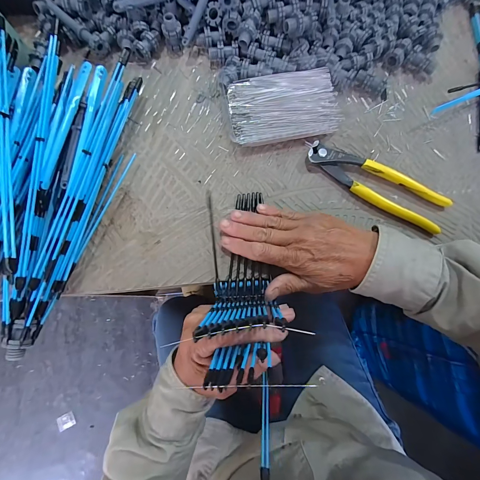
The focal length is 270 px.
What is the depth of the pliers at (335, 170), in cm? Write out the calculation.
Edges: (313, 141), (445, 207)
True size parallel to the image plane ≈ 16.7 cm
Size in the image = √((445 - 313)² + (207 - 141)²) = 148 px
Depth = focal length × true size / size in the image = 270 × 16.7 / 148 = 30.5 cm
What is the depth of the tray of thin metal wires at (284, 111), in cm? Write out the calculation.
Edges: (228, 116), (335, 97)
True size parallel to the image plane ≈ 13.2 cm
Size in the image = √((335 - 228)² + (116 - 97)²) = 109 px
Depth = focal length × true size / size in the image = 270 × 13.2 / 109 = 32.7 cm
